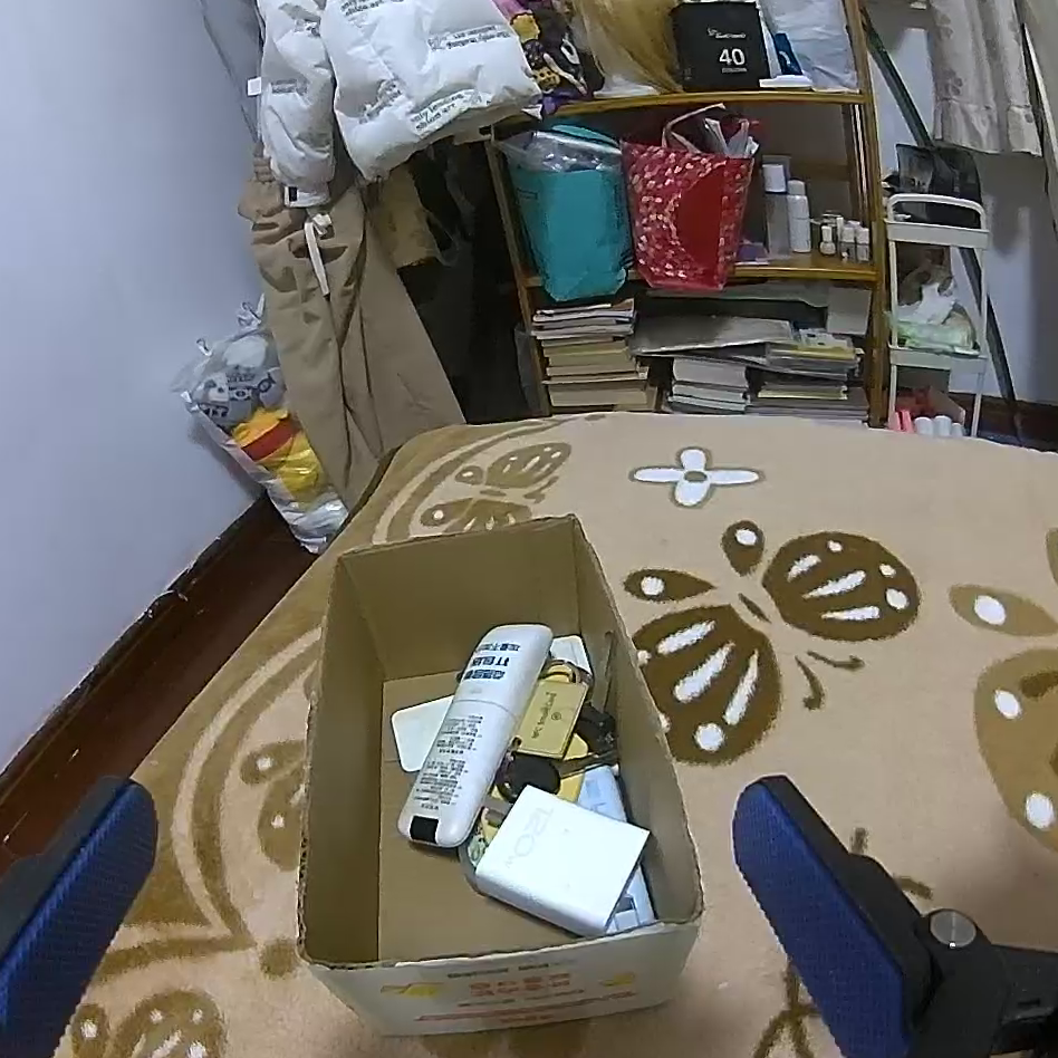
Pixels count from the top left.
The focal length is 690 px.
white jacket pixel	(367, 46)
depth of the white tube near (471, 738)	341 millimeters
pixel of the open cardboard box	(345, 749)
